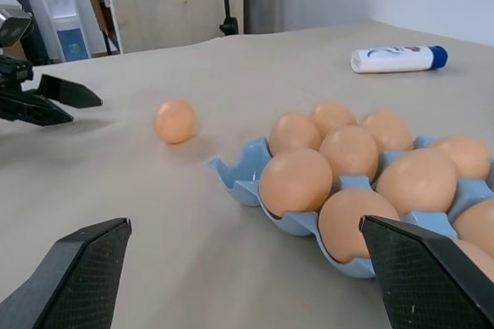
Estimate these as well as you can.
Query: Depth estimate for the loose egg near [175, 121], please. Use inches. Use a full sentence.
Result: Seen from the camera, the loose egg near [175, 121] lies at a depth of 12.7 inches.
Query: Let's figure out how wide the loose egg near [175, 121] is. Use inches. Use a full sentence.
Result: To fit around the loose egg near [175, 121], the fingers should spread 1.6 inches.
Query: The loose egg near [175, 121] is how far from the carton near [240, 170]? Use inches. Use a full sentence.
Result: The direct distance between the carton near [240, 170] and the loose egg near [175, 121] works out to 4.0 inches.
